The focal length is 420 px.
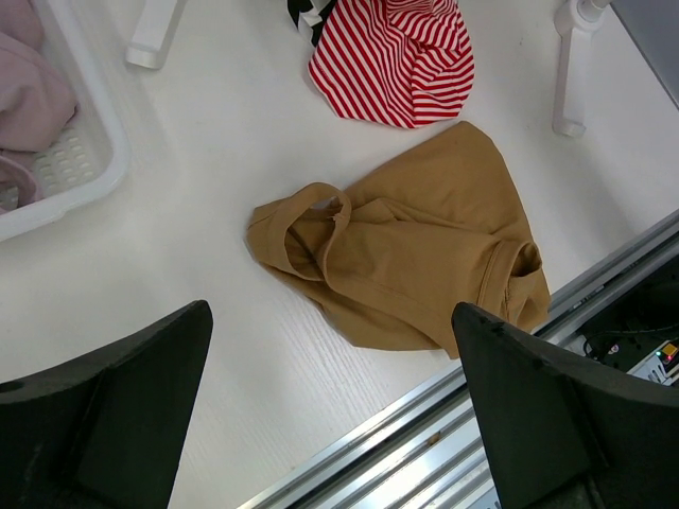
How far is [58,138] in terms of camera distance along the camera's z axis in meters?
0.391

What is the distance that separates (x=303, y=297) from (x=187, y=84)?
257 mm

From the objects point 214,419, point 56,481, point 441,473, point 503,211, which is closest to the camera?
point 56,481

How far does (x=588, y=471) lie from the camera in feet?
0.236

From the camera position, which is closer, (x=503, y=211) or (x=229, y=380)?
(x=229, y=380)

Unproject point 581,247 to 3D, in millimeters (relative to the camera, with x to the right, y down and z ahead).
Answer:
(295, -13, 502)

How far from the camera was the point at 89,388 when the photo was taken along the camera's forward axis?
0.247 feet

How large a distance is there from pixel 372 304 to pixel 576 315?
0.263 m

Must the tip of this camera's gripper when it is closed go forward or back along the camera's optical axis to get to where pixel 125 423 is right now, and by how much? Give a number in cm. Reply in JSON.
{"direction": "back", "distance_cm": 6.1}

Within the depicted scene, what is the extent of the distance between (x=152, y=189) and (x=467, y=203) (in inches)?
13.05

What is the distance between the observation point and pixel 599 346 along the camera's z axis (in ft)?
1.550

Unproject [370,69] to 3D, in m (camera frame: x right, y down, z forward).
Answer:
(0.032, -0.202, 0.440)

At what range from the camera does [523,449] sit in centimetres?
9.6

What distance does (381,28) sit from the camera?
0.435 meters

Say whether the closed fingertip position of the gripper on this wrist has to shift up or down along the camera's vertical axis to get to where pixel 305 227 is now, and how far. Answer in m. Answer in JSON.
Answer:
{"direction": "up", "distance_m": 0.050}

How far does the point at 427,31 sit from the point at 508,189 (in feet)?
0.658

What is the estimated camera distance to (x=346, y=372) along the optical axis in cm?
41.2

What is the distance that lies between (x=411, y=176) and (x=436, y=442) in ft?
0.917

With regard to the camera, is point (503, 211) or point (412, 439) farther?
point (503, 211)

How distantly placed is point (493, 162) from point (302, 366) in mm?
317

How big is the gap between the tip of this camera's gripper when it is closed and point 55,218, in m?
0.248

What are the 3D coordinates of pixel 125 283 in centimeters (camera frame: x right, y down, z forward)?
(-20.1, 2.4, 38.4)

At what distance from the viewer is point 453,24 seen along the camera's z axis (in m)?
0.473

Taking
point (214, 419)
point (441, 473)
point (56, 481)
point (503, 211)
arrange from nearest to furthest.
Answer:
point (56, 481), point (214, 419), point (441, 473), point (503, 211)

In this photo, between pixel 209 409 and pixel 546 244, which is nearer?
pixel 209 409

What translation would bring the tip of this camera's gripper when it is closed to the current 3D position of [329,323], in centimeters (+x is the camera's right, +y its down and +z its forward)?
(-1.0, 4.7, 26.9)

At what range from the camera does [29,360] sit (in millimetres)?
356
